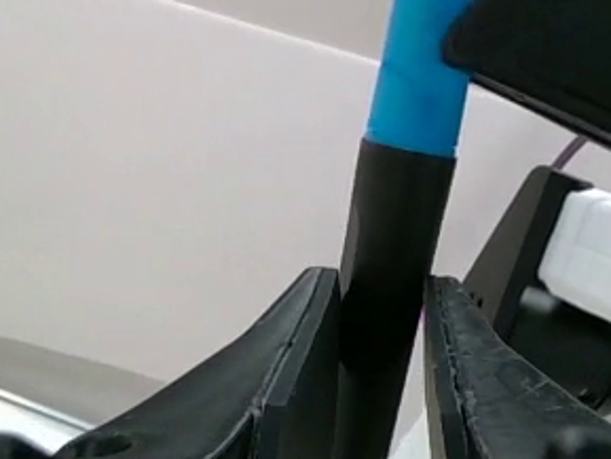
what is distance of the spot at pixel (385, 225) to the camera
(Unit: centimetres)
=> about 14.3 cm
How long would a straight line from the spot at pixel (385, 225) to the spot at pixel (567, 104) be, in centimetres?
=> about 3.7 cm
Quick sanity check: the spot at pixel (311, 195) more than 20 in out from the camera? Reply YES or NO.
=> YES
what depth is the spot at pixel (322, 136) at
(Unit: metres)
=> about 0.923 m
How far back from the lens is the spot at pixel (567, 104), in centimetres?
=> about 13.3 cm
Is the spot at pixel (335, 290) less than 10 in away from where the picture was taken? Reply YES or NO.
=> YES
